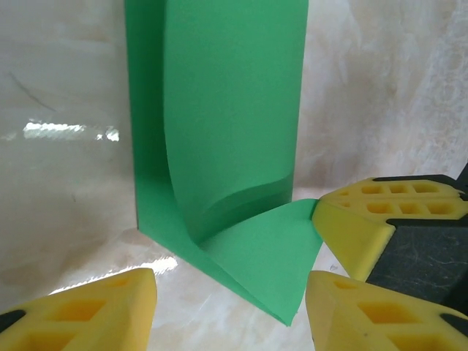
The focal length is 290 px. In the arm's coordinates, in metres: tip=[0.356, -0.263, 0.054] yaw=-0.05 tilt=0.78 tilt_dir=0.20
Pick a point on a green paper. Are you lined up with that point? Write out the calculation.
Green paper: at (216, 61)
Where the gripper would land if lowered vertically: (169, 242)
Offset right in the picture ≈ 0.024 m
Offset up in the picture ≈ 0.071 m
Picture right, in the arm's axes = (cos(yaw), sin(yaw)) = (cos(-0.05), sin(-0.05)) = (0.999, -0.050)
Picture up, in the arm's axes = (-sin(yaw), cos(yaw)) = (0.050, 0.999)
Move = offset right × picture right + offset up × picture up = 0.024 × (0.999, -0.050) + 0.071 × (0.050, 0.999) = (0.028, 0.070) m
New position = tip + move = (0.356, -0.263) + (0.028, 0.070) = (0.384, -0.193) m
Length of the move = √(0.028² + 0.070²) = 0.075 m
Lined up (within 0.02 m)? 0.075 ≥ 0.02, so no
